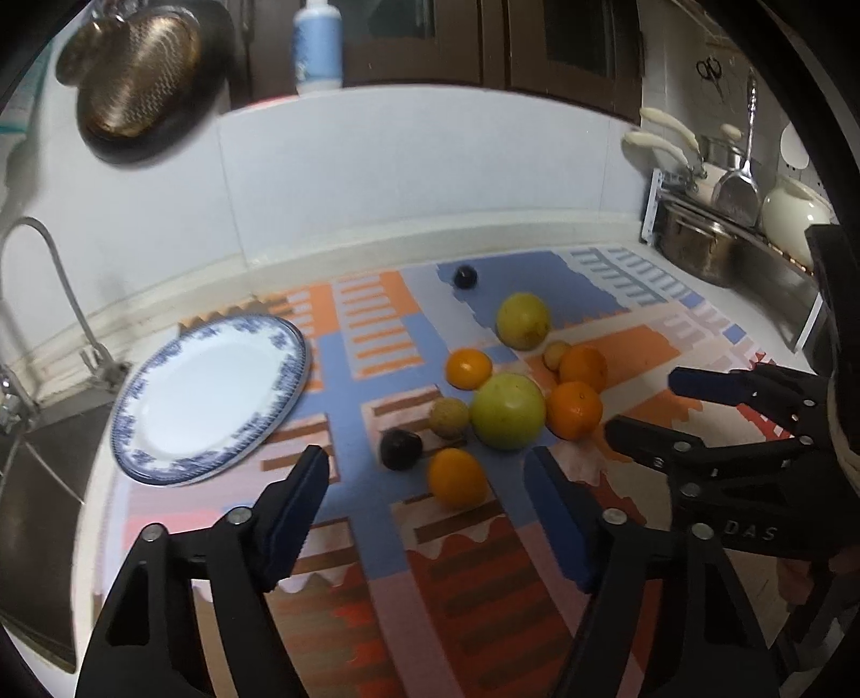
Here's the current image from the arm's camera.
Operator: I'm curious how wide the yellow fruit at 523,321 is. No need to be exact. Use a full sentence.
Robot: The breadth of the yellow fruit at 523,321 is about 5 centimeters.
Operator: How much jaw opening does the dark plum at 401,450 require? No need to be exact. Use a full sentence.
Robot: Measured across, the dark plum at 401,450 comes to 3 centimeters.
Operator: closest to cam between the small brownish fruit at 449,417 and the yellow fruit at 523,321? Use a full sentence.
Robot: Of the yellow fruit at 523,321 and the small brownish fruit at 449,417, the one nearer the lens is the small brownish fruit.
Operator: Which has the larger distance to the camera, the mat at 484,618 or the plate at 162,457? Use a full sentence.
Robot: Given the mat at 484,618 and the plate at 162,457, the farther one from the lens is the plate.
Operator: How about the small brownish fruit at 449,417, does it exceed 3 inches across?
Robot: no
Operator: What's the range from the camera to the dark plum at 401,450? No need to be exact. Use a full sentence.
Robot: The dark plum at 401,450 is at a depth of 19 centimeters.
